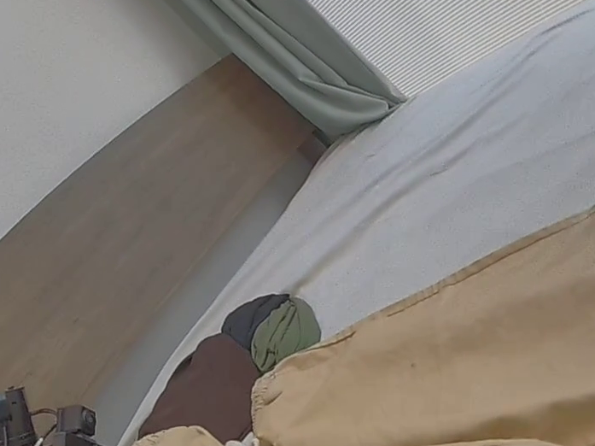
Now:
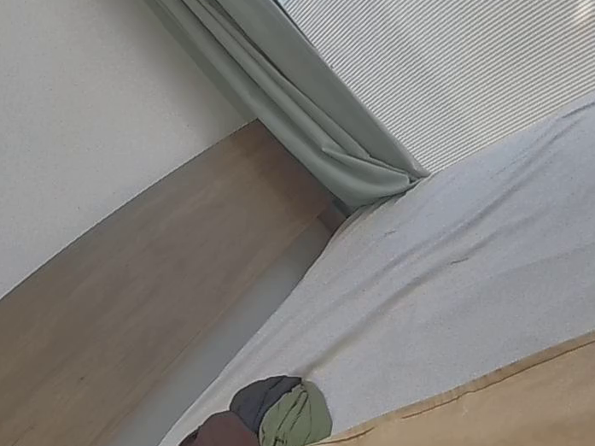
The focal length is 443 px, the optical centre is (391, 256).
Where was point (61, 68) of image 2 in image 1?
[30, 18]
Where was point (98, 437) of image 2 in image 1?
[96, 376]
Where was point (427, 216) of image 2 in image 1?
[406, 136]
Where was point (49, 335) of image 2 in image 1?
[40, 281]
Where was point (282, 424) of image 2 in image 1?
[272, 337]
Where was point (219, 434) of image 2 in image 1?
[213, 355]
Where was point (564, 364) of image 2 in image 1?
[538, 249]
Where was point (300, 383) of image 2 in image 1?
[288, 299]
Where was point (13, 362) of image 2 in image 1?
[6, 312]
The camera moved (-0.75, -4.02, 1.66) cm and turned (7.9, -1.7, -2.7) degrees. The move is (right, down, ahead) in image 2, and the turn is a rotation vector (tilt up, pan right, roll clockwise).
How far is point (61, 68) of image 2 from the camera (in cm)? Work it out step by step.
Match in image 1: (30, 18)
Lens distortion: too large to triangulate
Depth ≈ 103.5 cm
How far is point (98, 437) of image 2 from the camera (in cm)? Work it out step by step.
Match in image 1: (96, 376)
Lens distortion: too large to triangulate
Depth ≈ 82.8 cm
